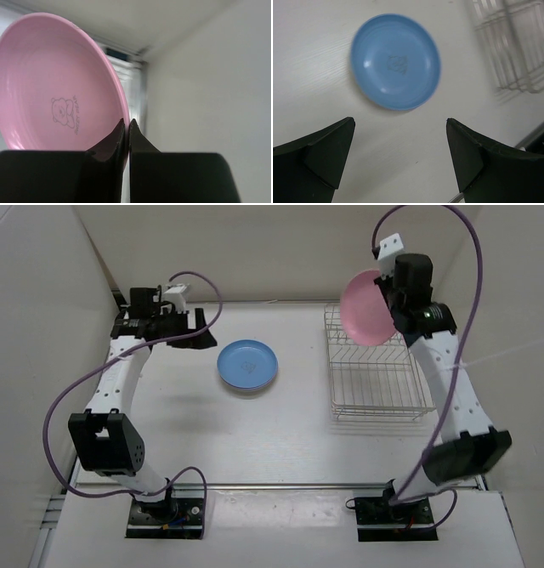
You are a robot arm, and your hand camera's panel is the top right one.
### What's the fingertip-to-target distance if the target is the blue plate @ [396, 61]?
Distance is 0.237 m.

